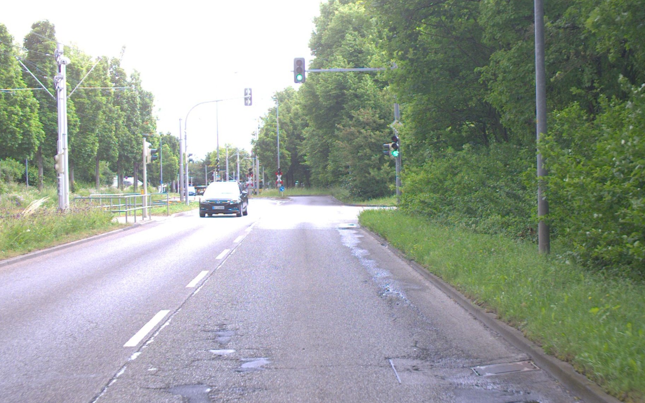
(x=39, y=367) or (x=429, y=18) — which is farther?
(x=429, y=18)

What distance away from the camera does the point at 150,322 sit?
43.6 ft

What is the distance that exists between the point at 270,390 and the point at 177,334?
323 centimetres

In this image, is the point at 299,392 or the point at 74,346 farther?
the point at 74,346

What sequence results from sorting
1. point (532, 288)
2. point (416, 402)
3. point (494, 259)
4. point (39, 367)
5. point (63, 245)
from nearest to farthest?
point (416, 402) < point (39, 367) < point (532, 288) < point (494, 259) < point (63, 245)

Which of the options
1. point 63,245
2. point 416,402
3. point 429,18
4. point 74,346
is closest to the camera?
point 416,402

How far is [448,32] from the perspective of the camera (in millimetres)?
34145

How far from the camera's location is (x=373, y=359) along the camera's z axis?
34.3 feet

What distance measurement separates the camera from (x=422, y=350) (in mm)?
11122

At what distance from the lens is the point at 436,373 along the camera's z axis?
9.92 m

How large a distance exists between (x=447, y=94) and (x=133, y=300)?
1662cm

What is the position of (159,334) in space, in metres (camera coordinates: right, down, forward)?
(-1.60, 1.30, 11.91)

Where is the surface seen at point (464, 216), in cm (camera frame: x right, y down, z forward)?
(314, 34, 2688)

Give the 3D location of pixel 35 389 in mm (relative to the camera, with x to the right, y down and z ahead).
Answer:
(-2107, 1374, 8901)

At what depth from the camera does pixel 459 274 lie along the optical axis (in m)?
16.6

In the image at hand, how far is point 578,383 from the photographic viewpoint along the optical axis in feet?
28.9

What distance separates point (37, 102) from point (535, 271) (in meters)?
52.0

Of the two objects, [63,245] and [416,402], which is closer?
[416,402]

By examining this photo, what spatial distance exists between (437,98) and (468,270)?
1569 cm

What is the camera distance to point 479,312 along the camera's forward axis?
13673 millimetres

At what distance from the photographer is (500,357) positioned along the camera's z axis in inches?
422

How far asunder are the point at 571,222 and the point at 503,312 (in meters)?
4.86

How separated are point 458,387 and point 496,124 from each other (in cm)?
3365
